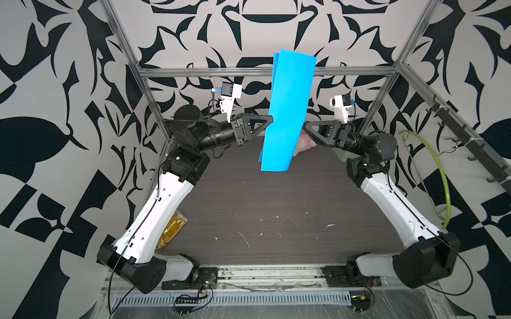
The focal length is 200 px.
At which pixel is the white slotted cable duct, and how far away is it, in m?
(126, 301), 0.707 m
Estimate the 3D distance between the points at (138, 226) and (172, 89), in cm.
80.3
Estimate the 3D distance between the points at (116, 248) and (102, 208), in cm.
46.0
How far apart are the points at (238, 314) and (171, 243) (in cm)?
37.4
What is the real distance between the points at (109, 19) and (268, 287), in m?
1.160
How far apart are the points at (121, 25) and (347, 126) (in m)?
0.927
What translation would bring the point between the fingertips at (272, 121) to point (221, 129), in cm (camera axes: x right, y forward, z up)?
-12.3, -3.1, -2.4
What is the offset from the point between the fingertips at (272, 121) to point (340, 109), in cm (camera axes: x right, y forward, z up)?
18.2, 3.0, 3.8
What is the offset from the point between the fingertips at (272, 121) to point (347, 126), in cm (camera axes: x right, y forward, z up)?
18.9, 0.0, -1.2
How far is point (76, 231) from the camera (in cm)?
61.8
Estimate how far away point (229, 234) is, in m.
0.860
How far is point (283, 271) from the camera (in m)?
0.776
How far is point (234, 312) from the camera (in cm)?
68.9
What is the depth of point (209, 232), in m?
0.872
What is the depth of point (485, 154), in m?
0.561
